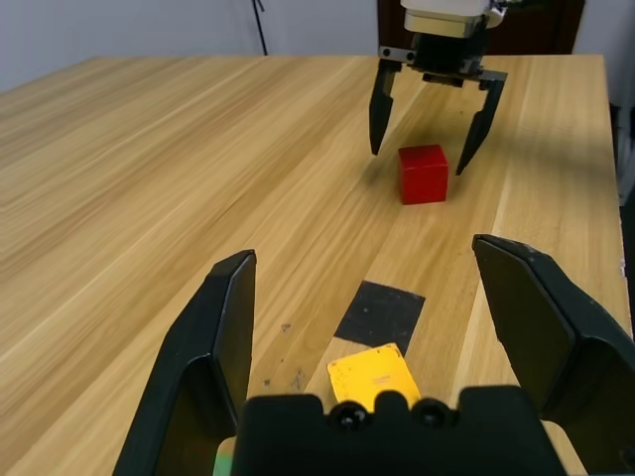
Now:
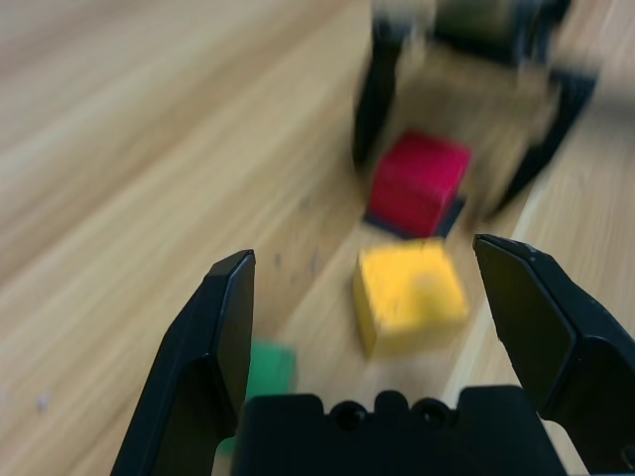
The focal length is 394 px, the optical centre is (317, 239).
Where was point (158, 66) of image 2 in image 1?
[149, 230]
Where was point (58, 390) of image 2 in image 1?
out of view
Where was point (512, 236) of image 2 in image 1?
[461, 323]
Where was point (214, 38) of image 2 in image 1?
[195, 198]
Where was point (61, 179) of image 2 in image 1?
[69, 340]
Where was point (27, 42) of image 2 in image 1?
[44, 229]
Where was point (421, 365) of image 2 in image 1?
hidden
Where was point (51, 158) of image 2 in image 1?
[61, 323]
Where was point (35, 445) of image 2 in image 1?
out of view
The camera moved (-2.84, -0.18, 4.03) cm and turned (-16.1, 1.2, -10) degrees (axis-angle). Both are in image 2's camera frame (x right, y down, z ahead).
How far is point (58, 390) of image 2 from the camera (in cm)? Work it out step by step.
In image 1: out of view, so can't triangulate
Depth by eye ≈ 17.7 cm
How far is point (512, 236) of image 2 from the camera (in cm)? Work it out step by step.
In image 1: (461, 323)
Lens distortion: small
Corrected for the turn = (461, 323) rotated by (16.1, -1.2, 10) degrees = (441, 233)
Shift in x = 441 − 512 = -71 px
Pixels from centre = 441 − 317 = 124 px
Depth = (focal length × move right − pixels from centre × move ahead) / shift = (394 × (-2.84) − 124 × 4.03) / (-71) = (-1118.96 − 499.72) / (-71) = -1618.68 / (-71) = 22.8 cm
